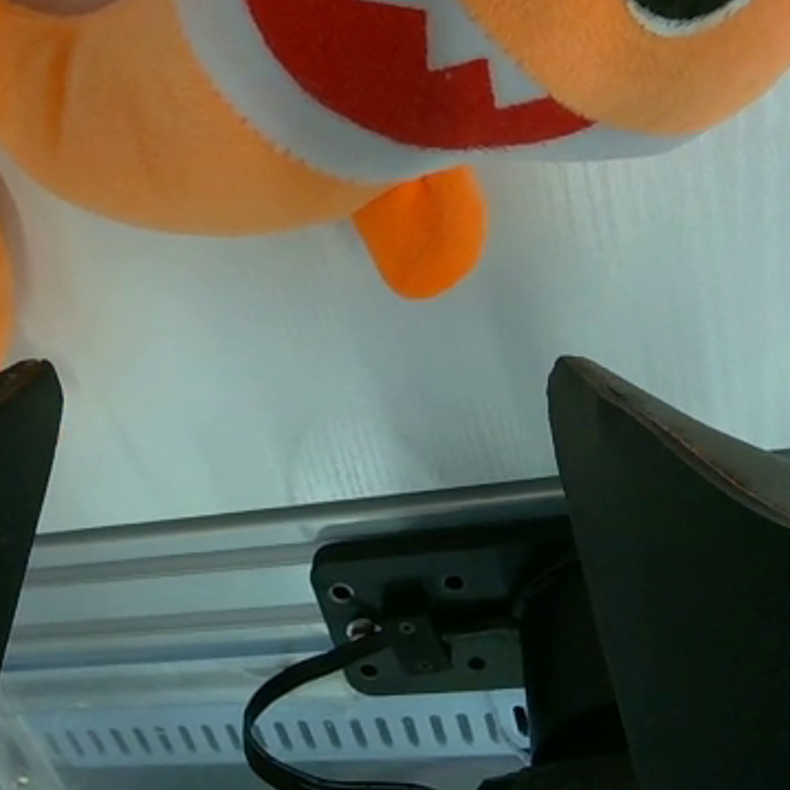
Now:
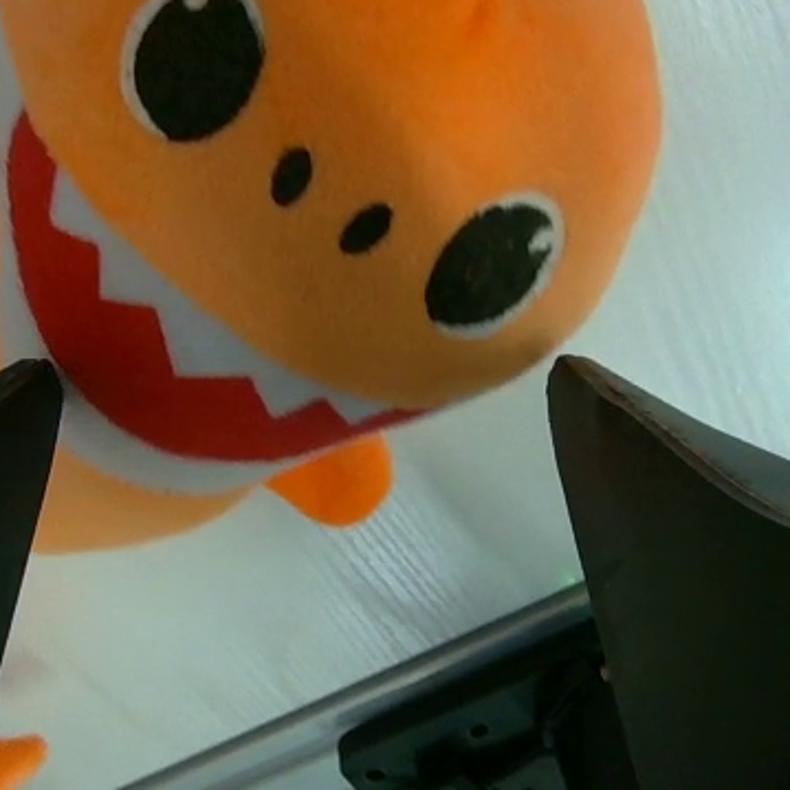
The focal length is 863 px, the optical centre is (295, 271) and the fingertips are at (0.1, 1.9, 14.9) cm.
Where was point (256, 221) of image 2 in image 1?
out of view
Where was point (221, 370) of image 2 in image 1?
out of view
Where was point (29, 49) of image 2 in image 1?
out of view
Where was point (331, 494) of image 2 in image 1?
[416, 251]
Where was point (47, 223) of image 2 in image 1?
out of view
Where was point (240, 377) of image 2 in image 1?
[416, 9]
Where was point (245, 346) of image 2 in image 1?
out of view
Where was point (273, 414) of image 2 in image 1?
[431, 66]
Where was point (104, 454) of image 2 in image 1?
[246, 84]
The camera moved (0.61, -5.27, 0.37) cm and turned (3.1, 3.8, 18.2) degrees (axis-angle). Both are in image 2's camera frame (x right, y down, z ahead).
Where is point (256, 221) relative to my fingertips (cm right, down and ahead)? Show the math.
Same point in image 1: out of view, so can't triangulate
Estimated depth: about 12.0 cm
Right of the camera = (x - centre x) * depth / focal length = (256 - 295) * 12.0 / 863 = -0.5 cm
Down from the camera = (y - centre y) * depth / focal length = (221 - 271) * 12.0 / 863 = -0.7 cm
From the fingertips = (right, down, depth) - fingertips = (-0.5, -0.7, 12.0) - (0.1, 1.9, 14.9) = (-0.6, -2.6, -2.9) cm
Would the fingertips close on that exact spot? no
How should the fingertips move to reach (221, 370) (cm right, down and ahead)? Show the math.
Same point in image 1: out of view, so can't triangulate
Estimated depth: about 13.4 cm
Right of the camera = (x - centre x) * depth / focal length = (221 - 295) * 13.4 / 863 = -1.1 cm
Down from the camera = (y - centre y) * depth / focal length = (370 - 271) * 13.4 / 863 = 1.5 cm
From the fingertips = (right, down, depth) - fingertips = (-1.1, 1.5, 13.4) - (0.1, 1.9, 14.9) = (-1.2, -0.4, -1.5) cm
Would the fingertips close on that exact spot? maybe
